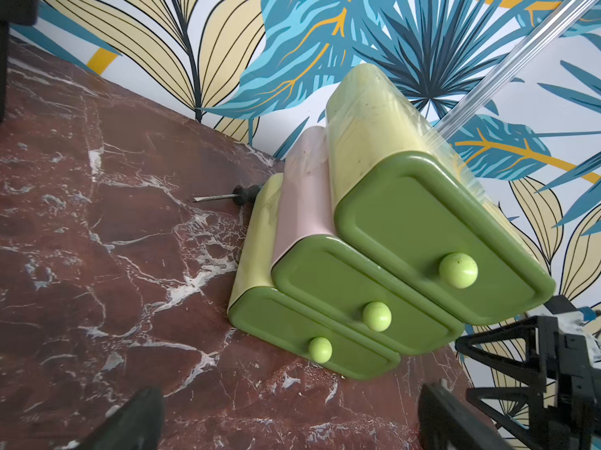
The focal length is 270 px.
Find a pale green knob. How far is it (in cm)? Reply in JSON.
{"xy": [319, 348], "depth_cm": 25.8}
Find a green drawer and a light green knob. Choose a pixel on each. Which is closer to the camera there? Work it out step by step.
Green drawer: pixel (325, 274), depth ≈ 21.3 cm
Light green knob: pixel (457, 265), depth ≈ 18.1 cm
Depths: 18.1 < 21.3
Closer to the camera: light green knob
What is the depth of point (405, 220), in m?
0.178
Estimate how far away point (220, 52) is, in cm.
41.1
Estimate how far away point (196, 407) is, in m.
0.220
